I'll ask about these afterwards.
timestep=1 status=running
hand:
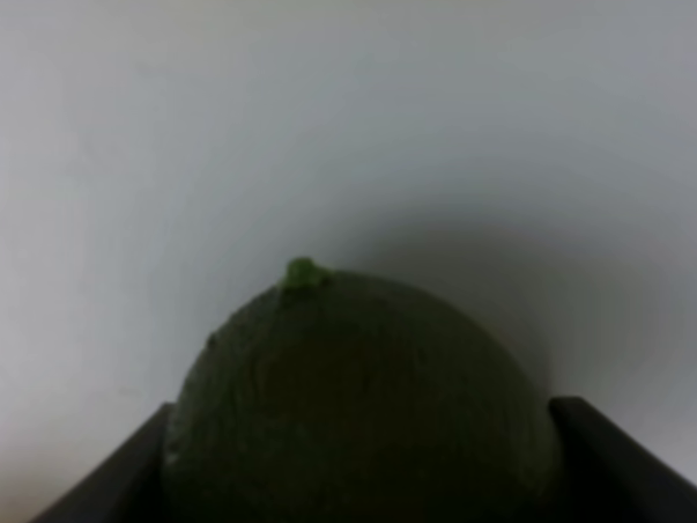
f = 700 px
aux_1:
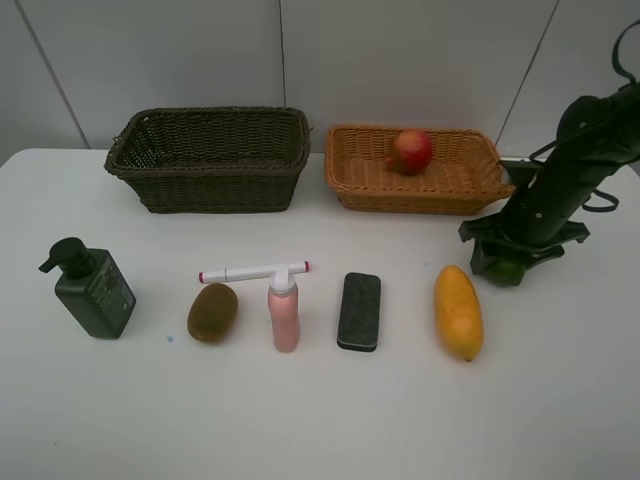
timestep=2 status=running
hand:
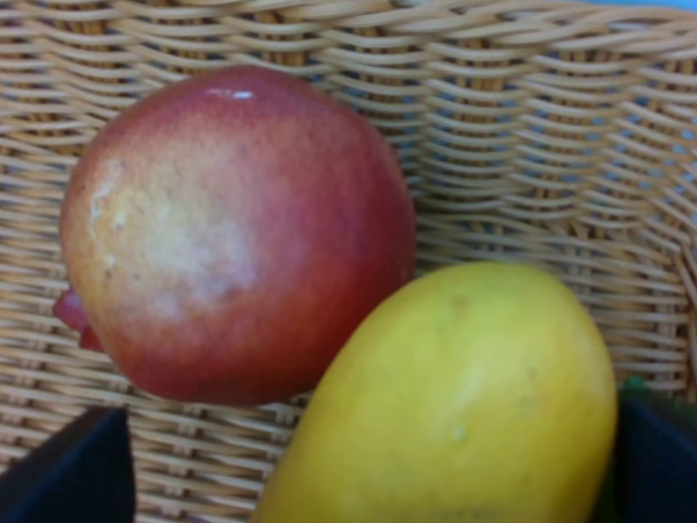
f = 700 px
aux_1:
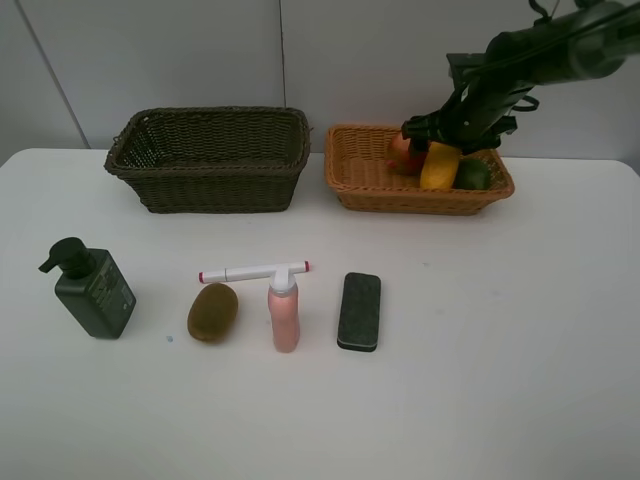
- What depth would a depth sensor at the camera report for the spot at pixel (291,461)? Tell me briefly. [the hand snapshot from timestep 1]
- It's 81 millimetres away.
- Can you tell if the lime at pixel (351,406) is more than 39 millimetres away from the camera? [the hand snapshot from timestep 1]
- Yes
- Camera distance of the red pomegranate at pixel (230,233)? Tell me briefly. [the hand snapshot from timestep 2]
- About 133 millimetres.
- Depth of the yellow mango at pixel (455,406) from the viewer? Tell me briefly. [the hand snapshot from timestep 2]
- It's about 104 millimetres away.
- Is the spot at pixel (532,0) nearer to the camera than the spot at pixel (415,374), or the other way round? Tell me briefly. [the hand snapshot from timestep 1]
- It's the spot at pixel (415,374).
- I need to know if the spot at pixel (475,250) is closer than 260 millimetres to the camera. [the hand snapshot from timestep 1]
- Yes
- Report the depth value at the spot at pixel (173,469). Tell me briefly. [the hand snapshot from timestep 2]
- About 189 millimetres from the camera.
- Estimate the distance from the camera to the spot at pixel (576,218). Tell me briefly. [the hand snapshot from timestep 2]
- The spot at pixel (576,218) sits about 193 millimetres away.
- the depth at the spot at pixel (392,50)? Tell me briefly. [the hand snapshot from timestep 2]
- It's 160 millimetres away.
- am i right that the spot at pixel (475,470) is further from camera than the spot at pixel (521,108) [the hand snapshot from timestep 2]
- No
